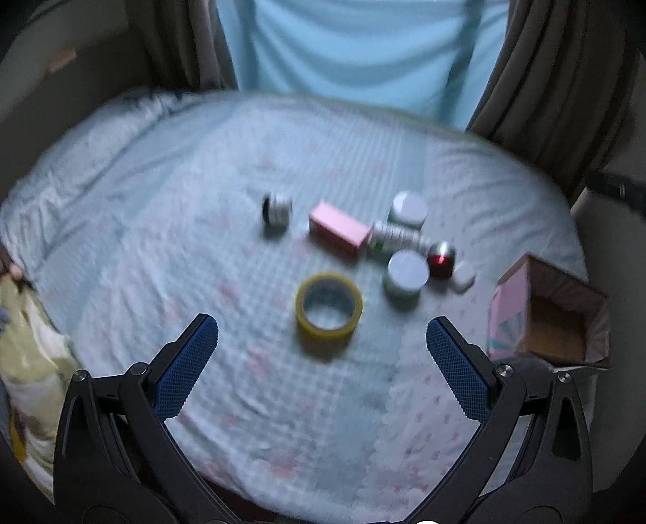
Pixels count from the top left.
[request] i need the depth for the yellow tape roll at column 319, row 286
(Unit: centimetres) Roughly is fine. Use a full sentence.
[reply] The camera is separated from the yellow tape roll at column 319, row 286 by 36 centimetres.
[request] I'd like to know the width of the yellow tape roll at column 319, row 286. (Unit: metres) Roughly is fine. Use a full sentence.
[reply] The real-world width of the yellow tape roll at column 319, row 286 is close to 0.09 metres.
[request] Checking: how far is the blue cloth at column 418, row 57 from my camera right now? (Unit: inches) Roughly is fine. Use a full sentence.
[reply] In this image, the depth of the blue cloth at column 418, row 57 is roughly 26 inches.
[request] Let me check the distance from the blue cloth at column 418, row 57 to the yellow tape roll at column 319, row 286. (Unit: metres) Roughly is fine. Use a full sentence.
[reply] Taking depth into account, the blue cloth at column 418, row 57 and the yellow tape roll at column 319, row 286 are 0.93 metres apart.
